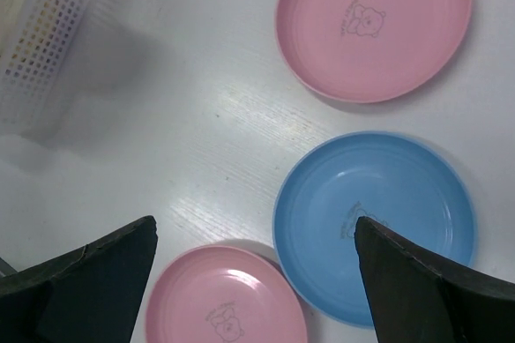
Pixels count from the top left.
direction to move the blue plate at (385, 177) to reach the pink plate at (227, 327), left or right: left
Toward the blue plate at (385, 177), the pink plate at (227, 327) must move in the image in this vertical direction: up.
